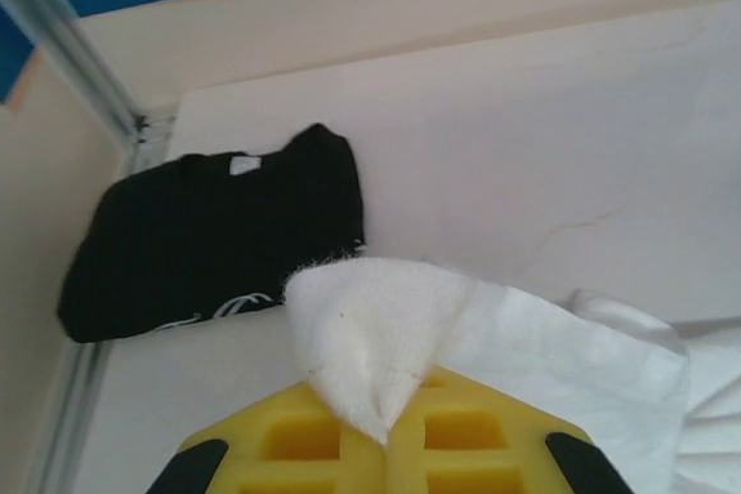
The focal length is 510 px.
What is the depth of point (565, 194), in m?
0.472
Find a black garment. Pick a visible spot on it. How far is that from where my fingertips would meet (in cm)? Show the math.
Where the fingertips would meet: at (388, 382), depth ≈ 9.4 cm
Black garment: at (188, 243), depth ≈ 45.0 cm
Forward = object depth − fingertip depth = 45.0 − 9.4 = 35.6 cm
Right of the fingertips ≈ -17.1 cm
Down from the fingertips ≈ 0.9 cm
Distance = √(forward² + right² + down²) = √(35.6² + (-17.1)² + 0.9²) = 39.5 cm
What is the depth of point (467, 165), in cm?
51.2
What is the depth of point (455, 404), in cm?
7.2
